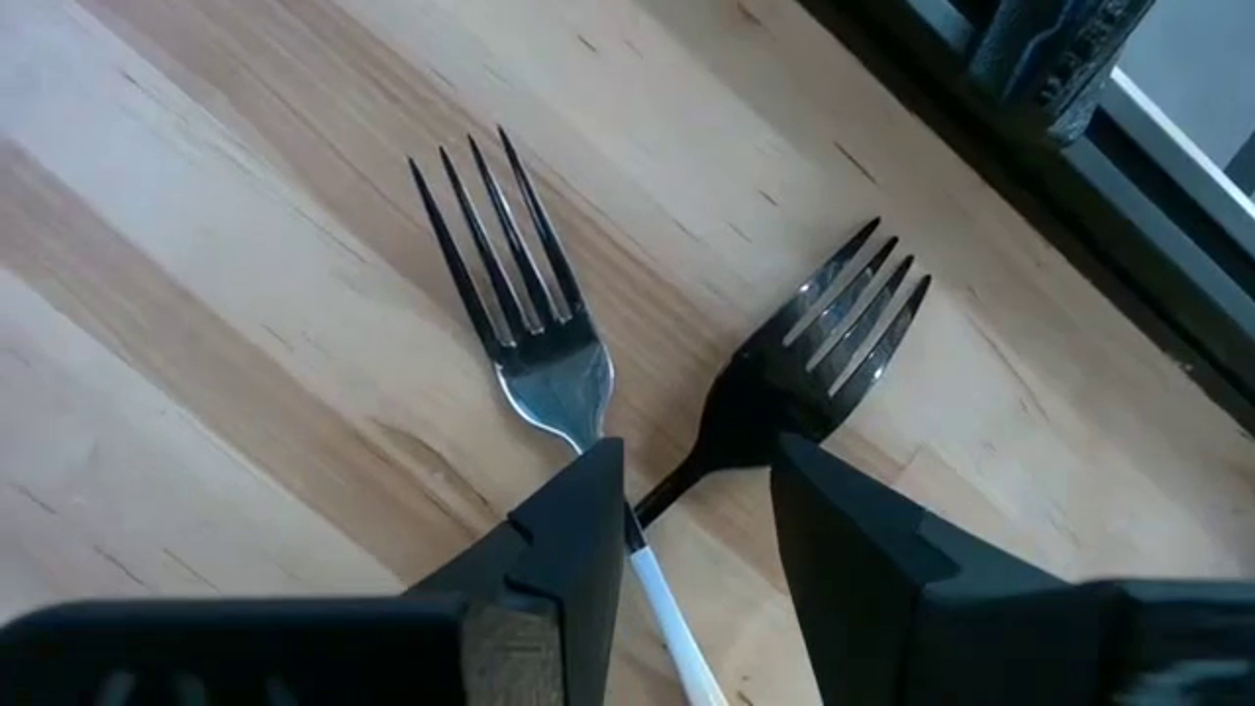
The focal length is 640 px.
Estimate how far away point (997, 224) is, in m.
0.14
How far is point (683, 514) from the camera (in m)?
0.13
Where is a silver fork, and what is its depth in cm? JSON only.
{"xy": [546, 352], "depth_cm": 12.8}
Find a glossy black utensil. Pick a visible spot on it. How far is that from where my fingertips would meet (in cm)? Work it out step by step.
Where the fingertips would meet: at (701, 461), depth ≈ 10.9 cm
Glossy black utensil: at (773, 395), depth ≈ 12.9 cm
Ahead = object depth - fingertip depth = 12.9 - 10.9 = 2.0 cm
Right of the fingertips ≈ 1.6 cm
Down from the fingertips ≈ -1.0 cm
Total distance = √(ahead² + right² + down²) = √(2.0² + 1.6² + (-1.0)²) = 2.7 cm
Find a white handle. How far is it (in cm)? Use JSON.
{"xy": [663, 606], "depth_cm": 12.7}
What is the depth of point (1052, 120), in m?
0.12
